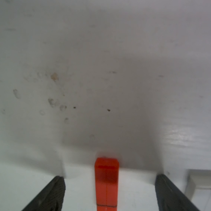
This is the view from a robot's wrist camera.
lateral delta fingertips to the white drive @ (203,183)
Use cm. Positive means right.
+6.2
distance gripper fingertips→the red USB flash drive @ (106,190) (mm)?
7
